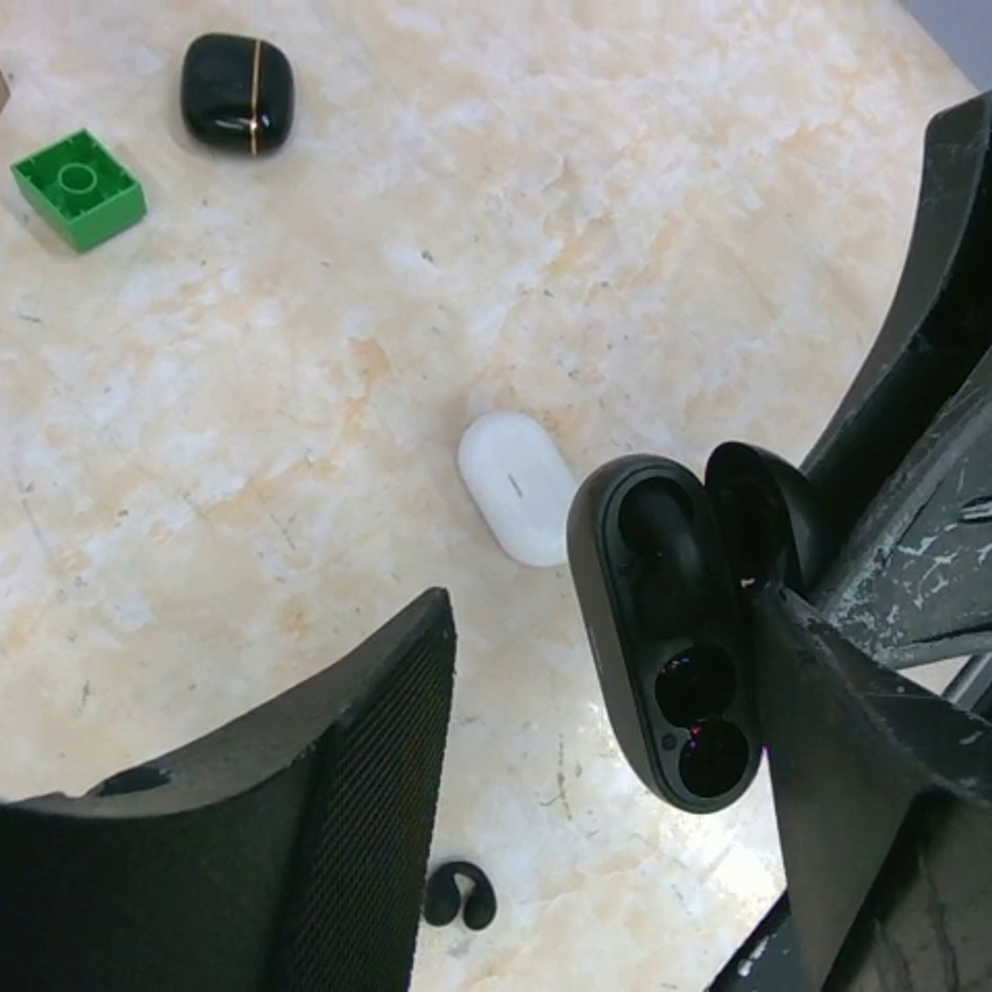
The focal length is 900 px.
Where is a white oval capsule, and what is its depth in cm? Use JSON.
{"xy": [517, 474], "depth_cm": 35.4}
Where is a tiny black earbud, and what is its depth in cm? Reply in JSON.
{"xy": [474, 877], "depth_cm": 32.1}
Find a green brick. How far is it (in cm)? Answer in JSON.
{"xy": [79, 187], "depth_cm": 34.5}
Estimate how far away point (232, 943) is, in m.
0.06
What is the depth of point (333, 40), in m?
0.42
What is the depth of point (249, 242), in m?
0.37
